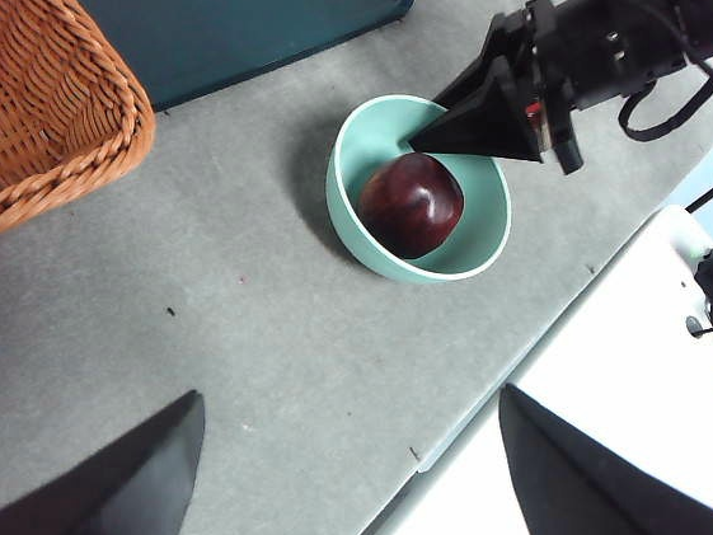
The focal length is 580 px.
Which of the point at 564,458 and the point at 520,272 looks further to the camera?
the point at 520,272

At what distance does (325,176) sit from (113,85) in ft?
0.41

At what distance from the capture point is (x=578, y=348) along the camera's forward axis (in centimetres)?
41.9

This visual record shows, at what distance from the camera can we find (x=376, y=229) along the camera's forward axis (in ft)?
1.15

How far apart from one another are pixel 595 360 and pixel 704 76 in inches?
16.43

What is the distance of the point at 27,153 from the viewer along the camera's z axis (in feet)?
0.95

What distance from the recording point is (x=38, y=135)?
0.30 meters

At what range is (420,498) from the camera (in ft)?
1.06

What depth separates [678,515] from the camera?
0.07m

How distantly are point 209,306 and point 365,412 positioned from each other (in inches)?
4.20

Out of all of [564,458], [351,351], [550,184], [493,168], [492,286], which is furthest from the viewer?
[550,184]

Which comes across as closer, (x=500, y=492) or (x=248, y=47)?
(x=500, y=492)

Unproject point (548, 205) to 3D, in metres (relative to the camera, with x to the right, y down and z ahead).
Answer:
(0.153, -0.050, 0.461)

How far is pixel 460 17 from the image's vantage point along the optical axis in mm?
497

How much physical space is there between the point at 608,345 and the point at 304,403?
0.804 ft

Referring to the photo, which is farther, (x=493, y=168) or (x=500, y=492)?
(x=493, y=168)

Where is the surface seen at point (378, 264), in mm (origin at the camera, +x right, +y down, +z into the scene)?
(13, -1, 338)

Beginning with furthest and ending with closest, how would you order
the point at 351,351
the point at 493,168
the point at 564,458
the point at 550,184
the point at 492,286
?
the point at 550,184 > the point at 492,286 > the point at 493,168 > the point at 351,351 > the point at 564,458

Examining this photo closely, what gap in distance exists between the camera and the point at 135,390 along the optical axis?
28.3 centimetres

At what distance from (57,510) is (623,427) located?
0.41 meters

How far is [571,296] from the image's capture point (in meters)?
0.43

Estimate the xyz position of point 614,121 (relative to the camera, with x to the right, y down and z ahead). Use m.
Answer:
(0.240, -0.136, 0.541)

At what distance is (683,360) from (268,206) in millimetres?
349
